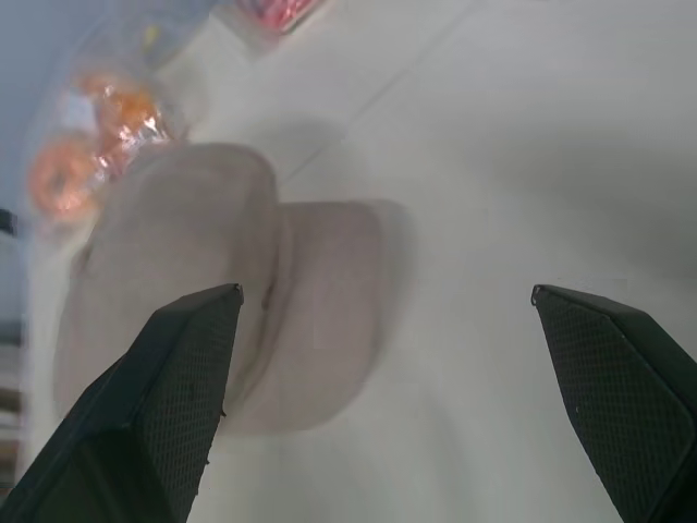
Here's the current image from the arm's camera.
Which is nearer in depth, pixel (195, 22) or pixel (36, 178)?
Pixel (36, 178)

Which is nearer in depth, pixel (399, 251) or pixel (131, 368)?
Pixel (131, 368)

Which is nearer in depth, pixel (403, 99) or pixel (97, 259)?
Pixel (97, 259)

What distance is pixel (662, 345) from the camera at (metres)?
0.068 m

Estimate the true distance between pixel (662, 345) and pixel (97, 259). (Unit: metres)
0.246 m

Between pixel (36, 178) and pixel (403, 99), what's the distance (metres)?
0.430 m

